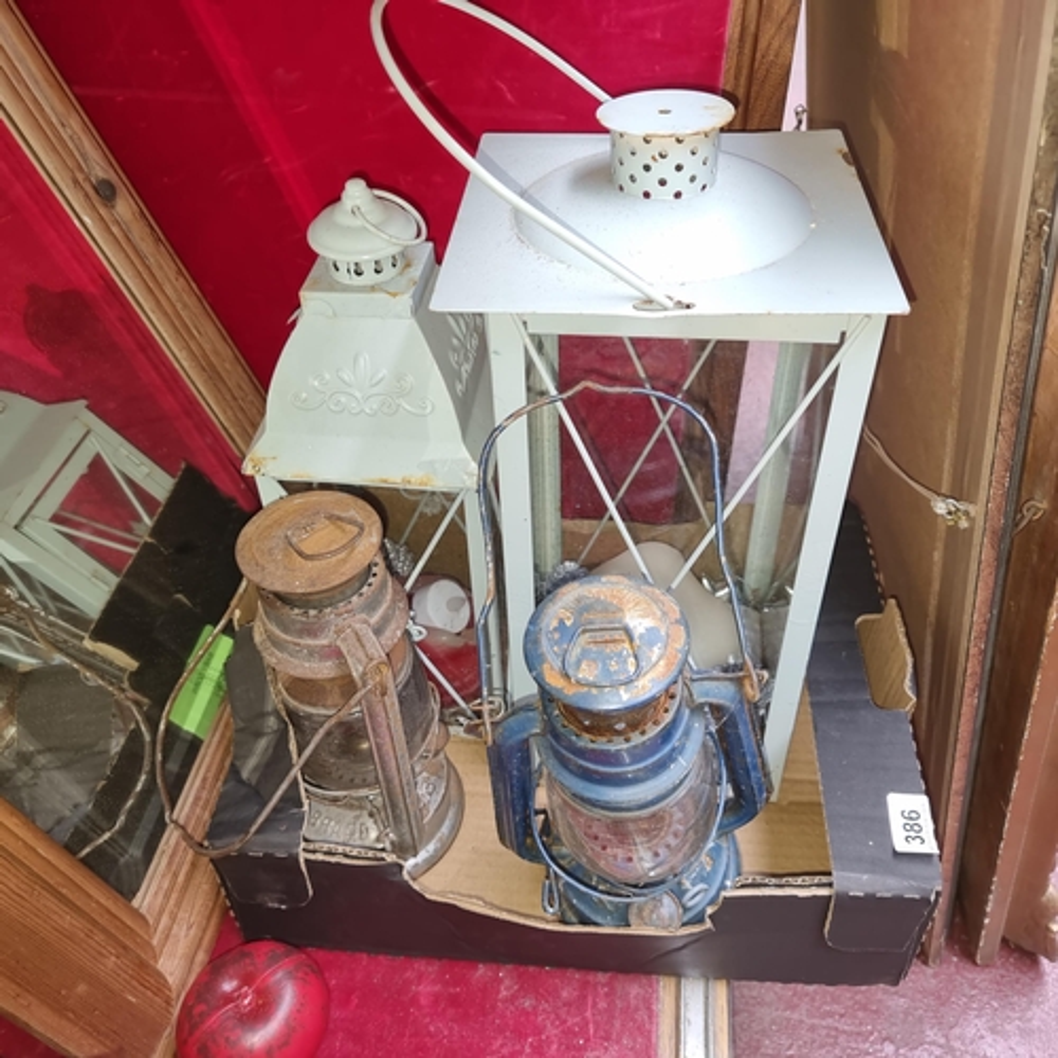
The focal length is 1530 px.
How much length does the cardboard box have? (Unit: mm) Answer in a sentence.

My estimate is 429 mm.

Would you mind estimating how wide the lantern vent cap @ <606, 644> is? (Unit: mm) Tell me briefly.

Somewhere near 82 mm.

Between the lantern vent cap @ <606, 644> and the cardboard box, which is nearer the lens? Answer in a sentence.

Pretty sure it's the lantern vent cap.

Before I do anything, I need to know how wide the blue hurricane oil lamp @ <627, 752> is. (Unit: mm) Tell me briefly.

Around 146 mm, I'd say.

